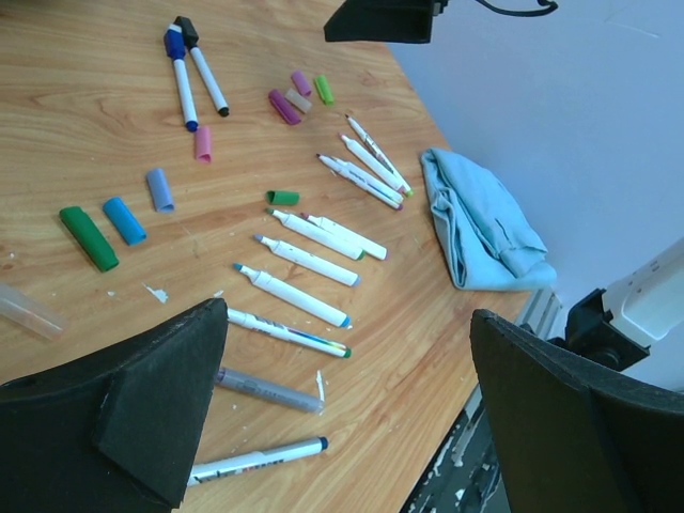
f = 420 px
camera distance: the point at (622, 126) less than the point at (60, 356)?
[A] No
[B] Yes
[A] No
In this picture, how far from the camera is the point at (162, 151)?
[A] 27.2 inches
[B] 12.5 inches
[B] 12.5 inches
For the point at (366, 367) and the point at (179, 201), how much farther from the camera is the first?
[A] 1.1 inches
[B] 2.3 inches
[B] 2.3 inches
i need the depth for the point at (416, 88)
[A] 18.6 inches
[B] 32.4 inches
[B] 32.4 inches
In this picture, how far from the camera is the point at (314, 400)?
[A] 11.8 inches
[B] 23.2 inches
[A] 11.8 inches
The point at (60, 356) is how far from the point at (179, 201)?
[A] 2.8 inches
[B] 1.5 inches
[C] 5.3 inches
[C] 5.3 inches
